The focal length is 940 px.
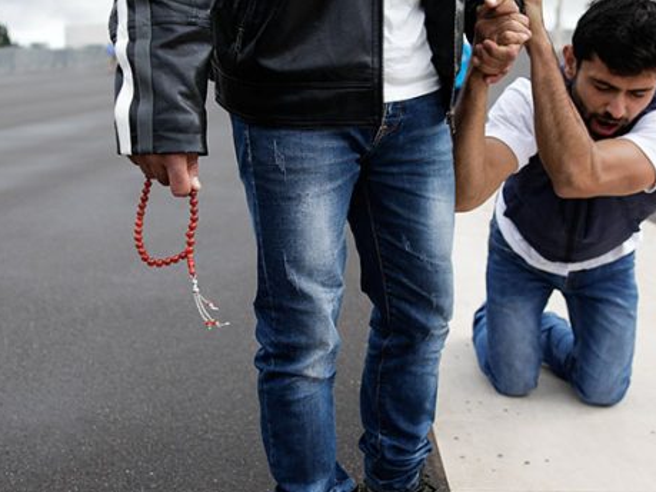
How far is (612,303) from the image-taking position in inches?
134

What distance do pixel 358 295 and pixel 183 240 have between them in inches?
68.8

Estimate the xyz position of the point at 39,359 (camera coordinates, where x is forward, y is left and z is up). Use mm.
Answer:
(3852, 1181, -466)

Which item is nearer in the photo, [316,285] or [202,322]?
[316,285]

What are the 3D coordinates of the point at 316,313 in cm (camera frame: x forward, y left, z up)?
(201, 2, -15)

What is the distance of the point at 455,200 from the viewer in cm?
236

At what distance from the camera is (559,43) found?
6546 cm

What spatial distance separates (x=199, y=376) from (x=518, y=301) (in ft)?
4.16

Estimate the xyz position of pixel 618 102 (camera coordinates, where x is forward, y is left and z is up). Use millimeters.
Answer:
(2902, -898, 444)

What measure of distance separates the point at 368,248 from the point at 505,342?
1374mm

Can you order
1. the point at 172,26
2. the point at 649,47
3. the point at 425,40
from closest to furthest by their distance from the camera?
the point at 172,26, the point at 425,40, the point at 649,47

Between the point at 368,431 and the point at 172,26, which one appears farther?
the point at 368,431

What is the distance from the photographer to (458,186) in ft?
8.16

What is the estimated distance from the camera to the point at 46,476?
9.19 feet

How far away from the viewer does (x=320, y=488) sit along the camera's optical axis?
213cm

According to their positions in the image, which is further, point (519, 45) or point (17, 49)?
point (17, 49)

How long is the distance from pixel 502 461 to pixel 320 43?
158 cm

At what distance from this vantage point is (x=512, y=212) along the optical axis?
3.48 metres

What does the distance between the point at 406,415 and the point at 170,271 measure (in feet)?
10.4

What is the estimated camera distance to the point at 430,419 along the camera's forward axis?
8.00 feet

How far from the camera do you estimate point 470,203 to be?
253 centimetres

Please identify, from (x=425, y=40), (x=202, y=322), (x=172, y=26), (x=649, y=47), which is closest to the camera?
(x=172, y=26)

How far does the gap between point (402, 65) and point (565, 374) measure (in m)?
1.94
